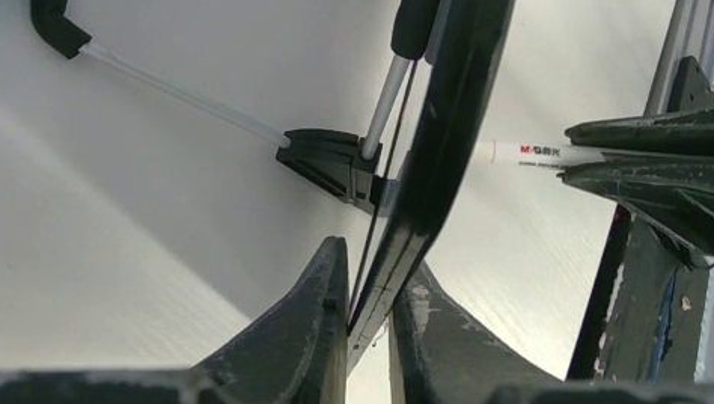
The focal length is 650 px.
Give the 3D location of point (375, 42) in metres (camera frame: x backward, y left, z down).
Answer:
(-0.316, -0.009, -0.078)

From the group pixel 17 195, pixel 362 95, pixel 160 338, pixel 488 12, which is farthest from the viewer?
pixel 362 95

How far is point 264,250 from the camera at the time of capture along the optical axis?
0.257m

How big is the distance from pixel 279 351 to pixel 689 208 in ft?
0.699

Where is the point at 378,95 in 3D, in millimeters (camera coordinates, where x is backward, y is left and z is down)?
(-311, -11, -51)

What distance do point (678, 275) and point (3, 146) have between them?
1.477ft

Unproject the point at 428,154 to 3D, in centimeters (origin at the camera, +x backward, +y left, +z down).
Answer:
(-7.7, -0.9, -0.6)

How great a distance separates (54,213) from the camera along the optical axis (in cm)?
20.9

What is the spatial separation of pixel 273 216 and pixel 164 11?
8.9 cm

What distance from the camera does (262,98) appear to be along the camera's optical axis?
268mm

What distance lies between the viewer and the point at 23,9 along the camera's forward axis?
0.212 meters

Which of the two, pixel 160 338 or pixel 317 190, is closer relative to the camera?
pixel 160 338

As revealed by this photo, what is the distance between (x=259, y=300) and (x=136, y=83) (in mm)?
92

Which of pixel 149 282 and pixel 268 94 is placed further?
pixel 268 94

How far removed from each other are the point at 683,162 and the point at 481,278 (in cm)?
13.7

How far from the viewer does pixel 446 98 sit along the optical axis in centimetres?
7.3

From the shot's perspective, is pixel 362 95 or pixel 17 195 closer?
pixel 17 195

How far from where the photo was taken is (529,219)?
378 mm

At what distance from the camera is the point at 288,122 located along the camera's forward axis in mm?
275

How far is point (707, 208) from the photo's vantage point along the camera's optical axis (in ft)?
0.770

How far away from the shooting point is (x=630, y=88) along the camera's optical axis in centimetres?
49.4

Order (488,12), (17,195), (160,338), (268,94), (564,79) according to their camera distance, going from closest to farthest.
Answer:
(488,12) → (17,195) → (160,338) → (268,94) → (564,79)

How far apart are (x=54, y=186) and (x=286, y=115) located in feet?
0.322
